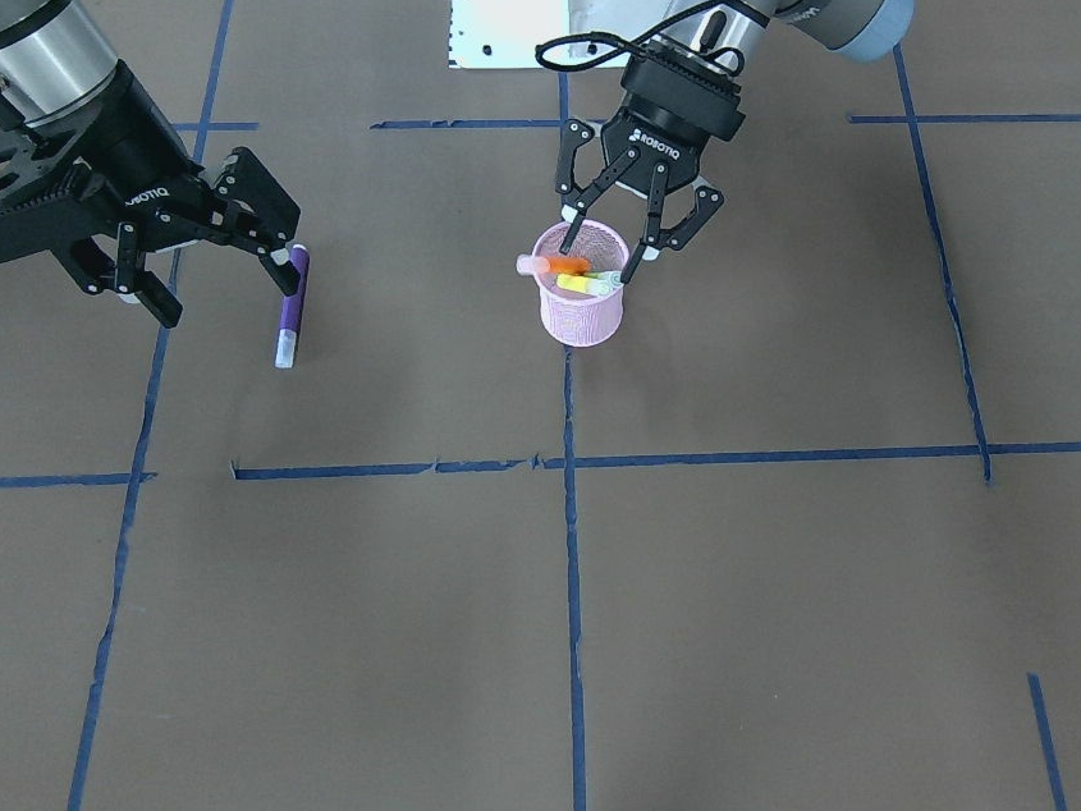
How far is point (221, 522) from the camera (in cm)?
80.1
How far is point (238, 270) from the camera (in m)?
0.906
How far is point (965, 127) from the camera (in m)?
1.022
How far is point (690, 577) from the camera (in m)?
0.794
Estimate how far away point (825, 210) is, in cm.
96.5
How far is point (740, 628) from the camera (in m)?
0.779
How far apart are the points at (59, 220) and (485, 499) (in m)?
0.449
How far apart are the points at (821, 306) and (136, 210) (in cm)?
62.8
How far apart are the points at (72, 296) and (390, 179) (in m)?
0.335
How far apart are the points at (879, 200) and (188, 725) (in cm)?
83.5
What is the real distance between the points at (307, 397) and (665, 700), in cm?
43.5
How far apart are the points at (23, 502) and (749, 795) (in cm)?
68.6
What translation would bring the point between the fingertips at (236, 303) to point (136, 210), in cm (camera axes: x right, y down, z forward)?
-2.8, -5.3, -7.4
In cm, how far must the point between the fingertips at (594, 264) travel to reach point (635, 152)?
10.0
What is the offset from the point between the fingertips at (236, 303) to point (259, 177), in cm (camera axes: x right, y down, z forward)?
4.4, -7.5, -6.6
